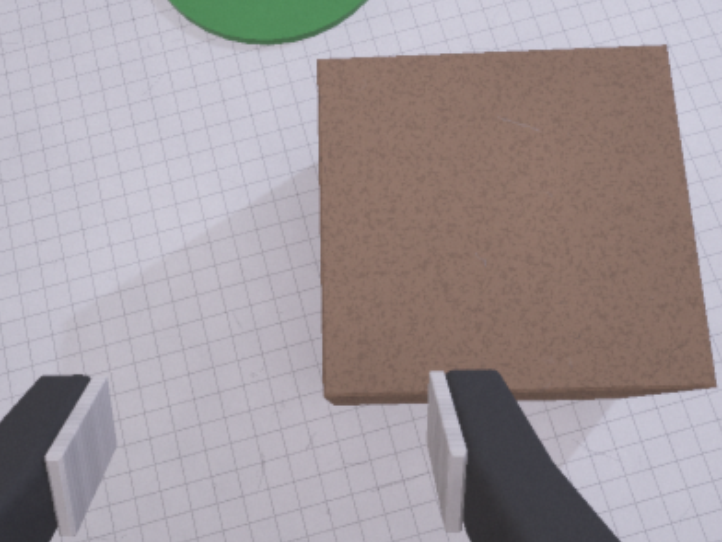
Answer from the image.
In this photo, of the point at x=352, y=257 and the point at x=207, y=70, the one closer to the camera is the point at x=352, y=257.
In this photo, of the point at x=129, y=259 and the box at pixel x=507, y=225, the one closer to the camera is the box at pixel x=507, y=225.
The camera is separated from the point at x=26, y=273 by 0.254 meters.
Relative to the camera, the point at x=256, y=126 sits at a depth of 0.266 meters.
